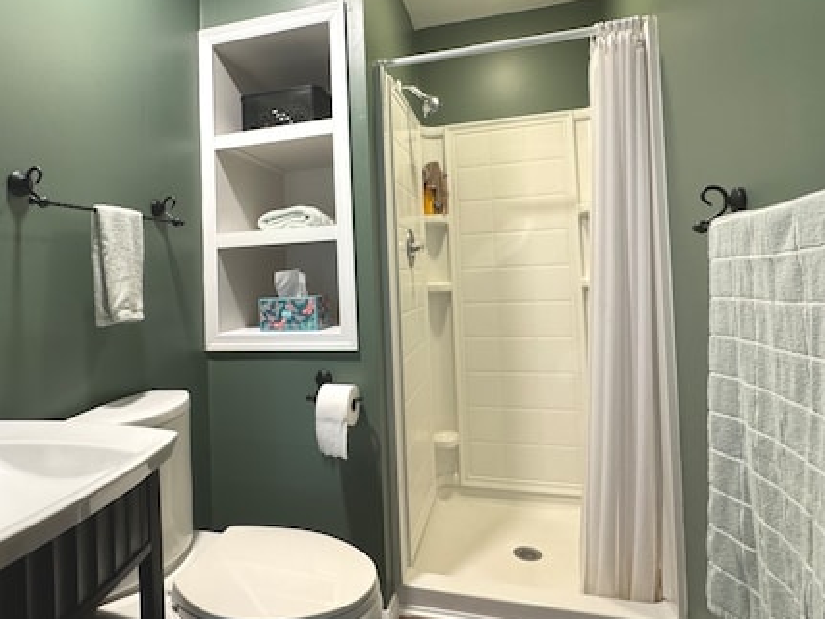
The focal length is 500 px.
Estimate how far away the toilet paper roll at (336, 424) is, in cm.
156.0
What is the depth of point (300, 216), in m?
1.79
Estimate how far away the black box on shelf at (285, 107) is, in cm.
186.6
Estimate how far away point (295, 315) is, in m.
1.79
